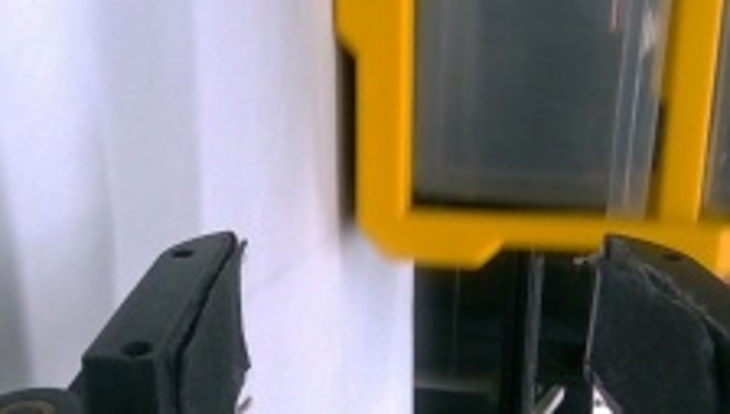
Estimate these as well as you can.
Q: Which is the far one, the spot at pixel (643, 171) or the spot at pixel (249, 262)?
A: the spot at pixel (643, 171)
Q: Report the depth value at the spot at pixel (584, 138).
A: 9.1 in
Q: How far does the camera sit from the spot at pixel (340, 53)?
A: 9.5 in
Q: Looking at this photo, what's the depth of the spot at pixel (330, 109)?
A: 9.3 in
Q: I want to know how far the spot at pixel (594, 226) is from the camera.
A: 9.1 in
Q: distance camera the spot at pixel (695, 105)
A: 8.7 in
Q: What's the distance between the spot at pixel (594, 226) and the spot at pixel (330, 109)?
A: 3.7 in
